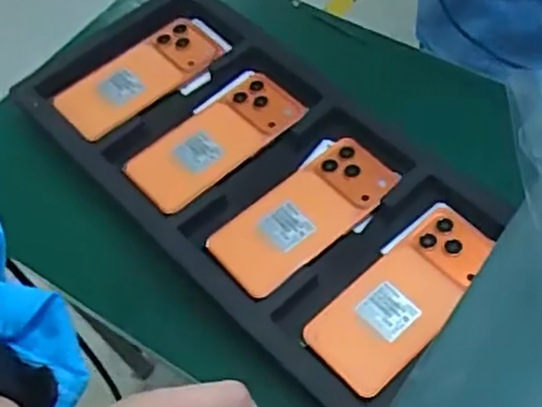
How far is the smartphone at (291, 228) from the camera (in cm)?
59.9
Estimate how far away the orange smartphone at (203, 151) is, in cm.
65.2
